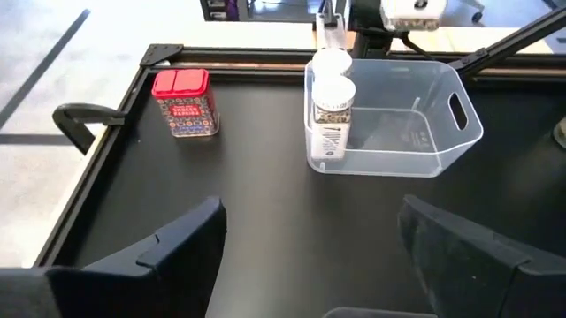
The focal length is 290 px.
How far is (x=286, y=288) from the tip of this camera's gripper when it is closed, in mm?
217

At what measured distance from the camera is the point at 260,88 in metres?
0.472

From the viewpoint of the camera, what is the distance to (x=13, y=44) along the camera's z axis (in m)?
2.085

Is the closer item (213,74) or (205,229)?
(205,229)

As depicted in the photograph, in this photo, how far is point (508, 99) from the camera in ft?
1.488

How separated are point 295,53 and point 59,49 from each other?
2.351m

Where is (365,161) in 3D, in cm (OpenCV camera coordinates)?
(9.7, -0.1, 34.8)

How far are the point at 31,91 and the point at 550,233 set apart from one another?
8.050 ft

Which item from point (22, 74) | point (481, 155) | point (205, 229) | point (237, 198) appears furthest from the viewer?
point (22, 74)

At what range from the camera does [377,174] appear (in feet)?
1.216

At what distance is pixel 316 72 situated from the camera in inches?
12.90

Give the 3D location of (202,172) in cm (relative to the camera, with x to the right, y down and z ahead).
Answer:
(-11.0, 1.4, 37.7)

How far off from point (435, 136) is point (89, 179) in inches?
18.11

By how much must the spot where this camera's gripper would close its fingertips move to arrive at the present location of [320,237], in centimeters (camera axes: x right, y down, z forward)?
(3.0, 6.7, 21.6)

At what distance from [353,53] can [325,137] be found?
20.9 centimetres

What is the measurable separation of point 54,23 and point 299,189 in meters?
2.890

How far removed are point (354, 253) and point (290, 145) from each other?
16.8cm

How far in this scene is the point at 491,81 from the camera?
0.458 m

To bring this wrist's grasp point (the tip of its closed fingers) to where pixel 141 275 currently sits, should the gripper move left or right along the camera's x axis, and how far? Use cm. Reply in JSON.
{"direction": "left", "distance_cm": 3.8}

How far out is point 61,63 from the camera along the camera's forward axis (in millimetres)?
1954

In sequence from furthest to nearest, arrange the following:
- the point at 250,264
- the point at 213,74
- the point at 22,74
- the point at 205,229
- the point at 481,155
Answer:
the point at 22,74
the point at 213,74
the point at 481,155
the point at 250,264
the point at 205,229

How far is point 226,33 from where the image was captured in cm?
56.9

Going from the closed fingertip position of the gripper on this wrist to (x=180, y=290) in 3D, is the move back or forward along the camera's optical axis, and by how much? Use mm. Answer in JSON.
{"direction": "back", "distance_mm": 40}

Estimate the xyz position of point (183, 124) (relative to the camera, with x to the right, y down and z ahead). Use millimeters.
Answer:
(-140, -52, 391)

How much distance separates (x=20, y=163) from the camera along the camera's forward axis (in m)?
1.447

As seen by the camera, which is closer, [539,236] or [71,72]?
[539,236]

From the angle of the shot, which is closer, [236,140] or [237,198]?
[237,198]
